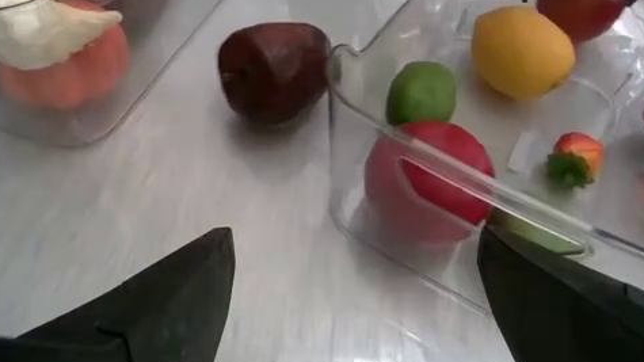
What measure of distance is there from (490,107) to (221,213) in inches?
8.42

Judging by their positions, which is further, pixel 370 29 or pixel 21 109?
pixel 370 29

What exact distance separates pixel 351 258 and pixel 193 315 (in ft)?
0.580

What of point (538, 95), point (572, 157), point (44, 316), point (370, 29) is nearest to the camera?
point (44, 316)

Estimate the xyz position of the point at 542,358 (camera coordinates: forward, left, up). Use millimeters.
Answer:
(82, -41, -33)

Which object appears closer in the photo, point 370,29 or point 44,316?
point 44,316

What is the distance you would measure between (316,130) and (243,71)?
0.068 metres

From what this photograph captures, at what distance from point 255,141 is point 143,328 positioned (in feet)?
0.777

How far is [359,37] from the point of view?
37.0 cm

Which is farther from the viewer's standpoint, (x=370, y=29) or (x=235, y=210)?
(x=370, y=29)

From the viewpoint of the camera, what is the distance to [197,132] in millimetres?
294

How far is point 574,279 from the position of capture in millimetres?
77

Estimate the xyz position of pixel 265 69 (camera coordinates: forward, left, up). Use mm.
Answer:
(256, 33, 65)

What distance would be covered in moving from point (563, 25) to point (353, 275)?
0.279 metres

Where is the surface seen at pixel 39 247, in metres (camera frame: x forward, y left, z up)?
(0.238, 0.154, -0.036)

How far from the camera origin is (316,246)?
0.254 m

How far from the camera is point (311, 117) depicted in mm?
311

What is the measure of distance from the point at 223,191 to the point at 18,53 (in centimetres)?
12.6

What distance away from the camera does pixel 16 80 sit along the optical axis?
234 millimetres

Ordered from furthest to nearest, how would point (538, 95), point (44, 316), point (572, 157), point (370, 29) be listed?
1. point (370, 29)
2. point (538, 95)
3. point (572, 157)
4. point (44, 316)

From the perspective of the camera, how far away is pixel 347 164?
28.8 centimetres

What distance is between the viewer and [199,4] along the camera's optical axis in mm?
359

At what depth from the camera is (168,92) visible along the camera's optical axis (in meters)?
0.313
